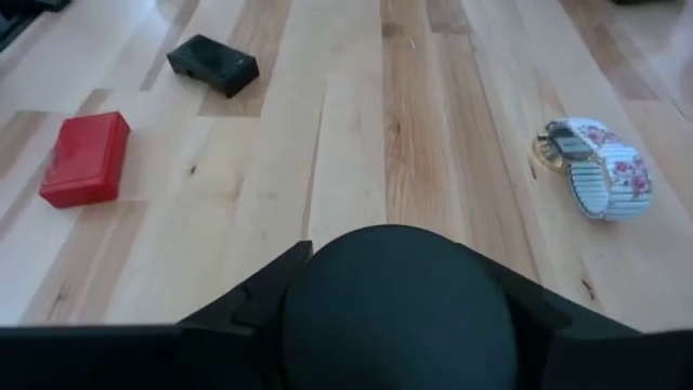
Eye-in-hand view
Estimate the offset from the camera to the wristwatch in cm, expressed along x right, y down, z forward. (13.5, -2.8, 20.3)
